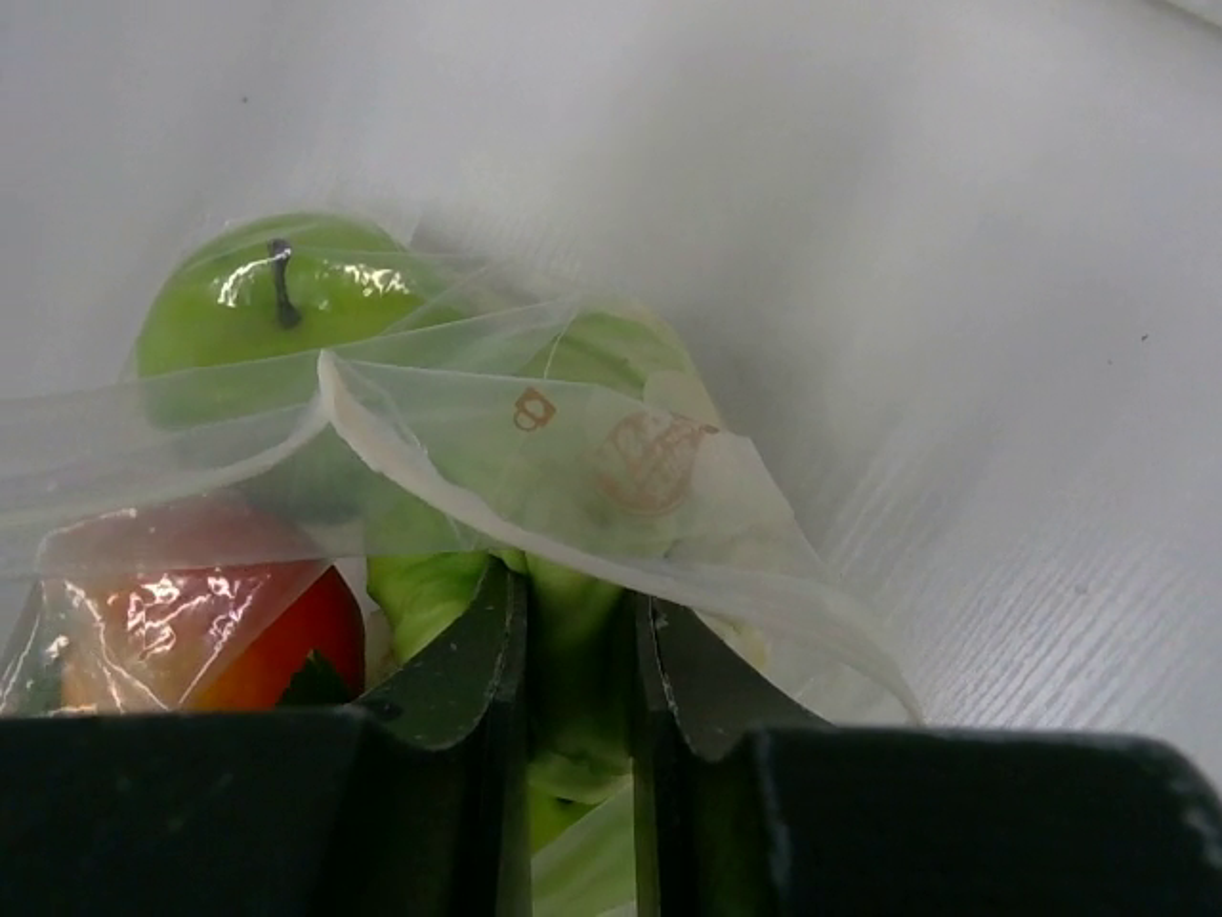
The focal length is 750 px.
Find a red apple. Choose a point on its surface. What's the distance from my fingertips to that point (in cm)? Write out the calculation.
Where the fingertips would meet: at (592, 566), depth ≈ 14.9 cm
Red apple: at (176, 625), depth ≈ 15.7 cm
Forward = object depth − fingertip depth = 15.7 − 14.9 = 0.8 cm
Right of the fingertips ≈ -8.8 cm
Down from the fingertips ≈ 1.4 cm
Straight-line distance = √(forward² + right² + down²) = √(0.8² + (-8.8)² + 1.4²) = 8.9 cm
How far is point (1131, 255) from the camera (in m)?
0.17
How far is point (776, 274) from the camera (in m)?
0.20
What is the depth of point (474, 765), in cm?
7.0
